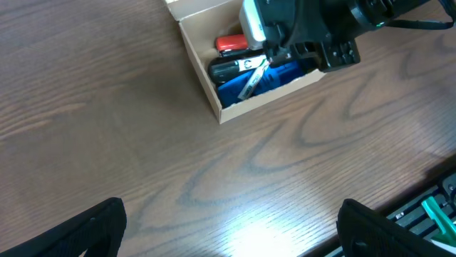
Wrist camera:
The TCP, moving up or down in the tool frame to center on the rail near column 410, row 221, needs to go 21.3 cm down.
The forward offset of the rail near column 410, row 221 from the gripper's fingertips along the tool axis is 18.6 cm.
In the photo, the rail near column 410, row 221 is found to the right of the gripper.
